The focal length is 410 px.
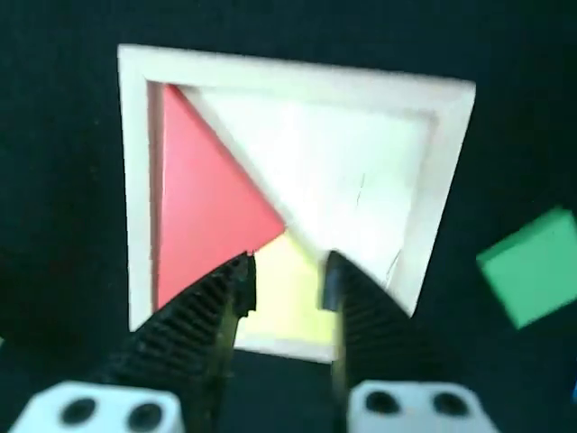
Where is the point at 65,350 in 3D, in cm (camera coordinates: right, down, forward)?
(-10.8, 6.9, 20.3)

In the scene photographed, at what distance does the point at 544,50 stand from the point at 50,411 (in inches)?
6.85

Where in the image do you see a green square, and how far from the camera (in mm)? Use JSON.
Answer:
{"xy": [532, 266], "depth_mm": 163}

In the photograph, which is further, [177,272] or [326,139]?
[177,272]

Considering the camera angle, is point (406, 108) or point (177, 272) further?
point (177, 272)

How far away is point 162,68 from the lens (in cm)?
14.8

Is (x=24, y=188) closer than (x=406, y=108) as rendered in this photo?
No

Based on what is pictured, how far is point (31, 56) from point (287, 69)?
9.4 centimetres

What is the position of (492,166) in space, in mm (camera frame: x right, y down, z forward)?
(80, -17, 158)

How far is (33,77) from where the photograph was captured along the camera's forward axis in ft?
0.503

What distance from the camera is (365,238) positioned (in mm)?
168

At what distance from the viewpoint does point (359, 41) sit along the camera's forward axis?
143mm

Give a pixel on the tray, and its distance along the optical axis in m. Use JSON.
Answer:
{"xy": [135, 180], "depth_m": 0.163}

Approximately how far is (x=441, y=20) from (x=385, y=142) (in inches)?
1.75

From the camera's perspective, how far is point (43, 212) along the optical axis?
17.5 centimetres

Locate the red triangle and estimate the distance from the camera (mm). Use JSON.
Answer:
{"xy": [203, 207], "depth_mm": 167}

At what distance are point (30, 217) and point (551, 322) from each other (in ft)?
0.764

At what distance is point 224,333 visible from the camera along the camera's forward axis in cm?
10.1

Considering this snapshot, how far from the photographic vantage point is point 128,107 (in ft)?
0.503

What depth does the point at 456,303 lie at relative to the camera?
182 mm
